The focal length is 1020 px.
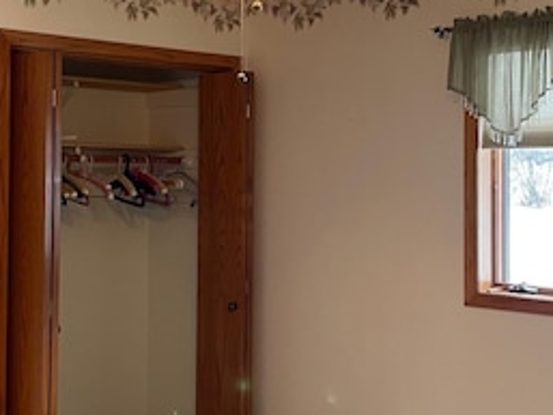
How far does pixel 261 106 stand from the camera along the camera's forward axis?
473cm

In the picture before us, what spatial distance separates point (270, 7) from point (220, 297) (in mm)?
1358

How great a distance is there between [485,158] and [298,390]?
4.56 ft

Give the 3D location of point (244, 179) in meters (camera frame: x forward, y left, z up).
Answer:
(4.62, 0.15, 0.13)

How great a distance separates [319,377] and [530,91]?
1587 millimetres

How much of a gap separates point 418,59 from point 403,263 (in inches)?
32.9

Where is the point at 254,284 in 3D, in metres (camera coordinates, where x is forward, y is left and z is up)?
(4.77, 0.10, -0.36)

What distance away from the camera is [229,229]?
4.69 meters

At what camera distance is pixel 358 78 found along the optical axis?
4359 millimetres

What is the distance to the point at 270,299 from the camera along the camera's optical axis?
4.73 m

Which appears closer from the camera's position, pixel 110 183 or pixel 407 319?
pixel 407 319

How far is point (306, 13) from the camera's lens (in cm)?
454

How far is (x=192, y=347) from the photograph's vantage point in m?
5.27

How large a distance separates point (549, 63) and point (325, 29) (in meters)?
1.11

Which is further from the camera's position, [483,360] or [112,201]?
[112,201]

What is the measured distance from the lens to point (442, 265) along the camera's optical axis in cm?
410

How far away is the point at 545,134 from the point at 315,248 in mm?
1187

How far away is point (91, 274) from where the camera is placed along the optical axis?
5.24 m

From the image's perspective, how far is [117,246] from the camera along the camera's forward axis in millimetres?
5334

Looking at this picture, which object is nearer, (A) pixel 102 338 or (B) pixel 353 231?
(B) pixel 353 231

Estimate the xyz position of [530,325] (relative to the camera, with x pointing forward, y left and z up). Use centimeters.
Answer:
(386, -94, -43)
